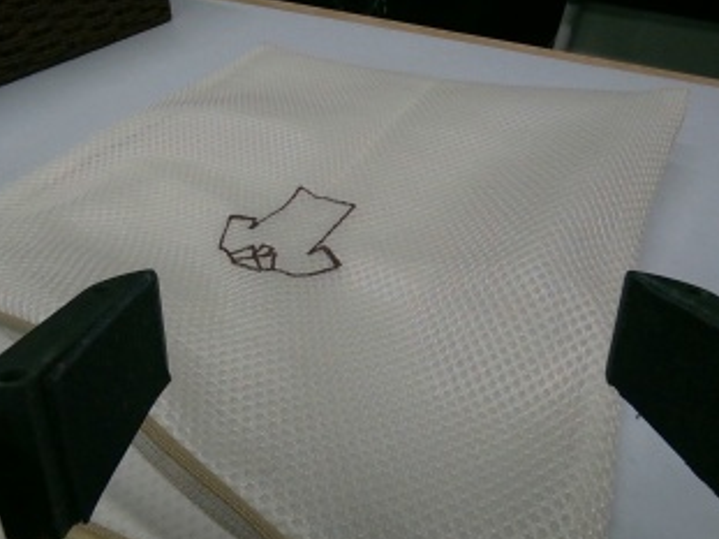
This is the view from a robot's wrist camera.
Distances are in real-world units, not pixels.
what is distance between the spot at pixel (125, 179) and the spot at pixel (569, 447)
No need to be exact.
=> approx. 0.24 m
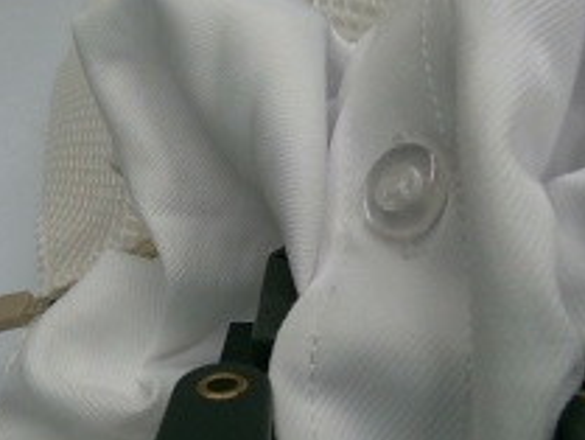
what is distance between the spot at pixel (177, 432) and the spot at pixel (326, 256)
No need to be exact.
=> approx. 0.03 m
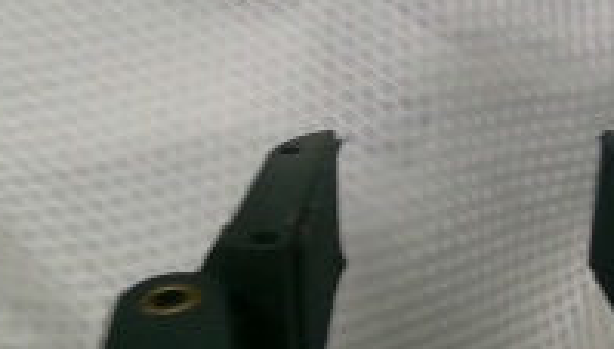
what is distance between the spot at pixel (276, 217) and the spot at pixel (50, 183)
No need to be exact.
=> approx. 0.10 m
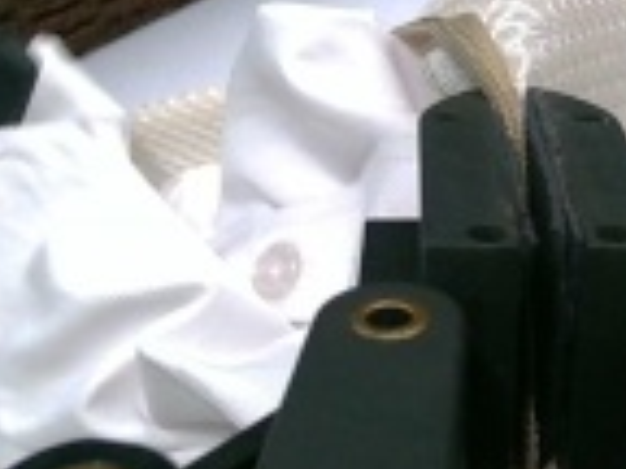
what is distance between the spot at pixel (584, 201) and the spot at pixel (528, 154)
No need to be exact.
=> approx. 0.02 m
